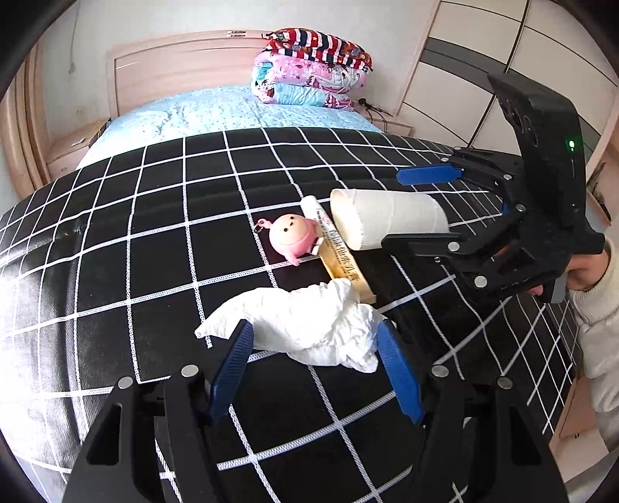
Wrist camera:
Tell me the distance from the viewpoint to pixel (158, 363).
9.9 cm
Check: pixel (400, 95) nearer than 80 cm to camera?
no
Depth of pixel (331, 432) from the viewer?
10.2 cm
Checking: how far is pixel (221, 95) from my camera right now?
110.2 cm
